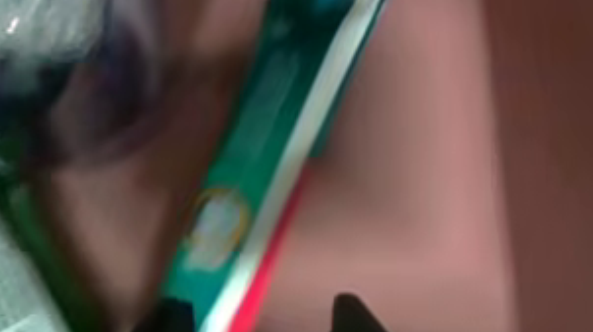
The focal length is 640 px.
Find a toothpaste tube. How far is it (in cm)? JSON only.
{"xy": [321, 12], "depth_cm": 15.2}
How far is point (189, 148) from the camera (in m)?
0.168
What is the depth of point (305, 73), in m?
0.147
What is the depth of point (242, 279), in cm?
14.0
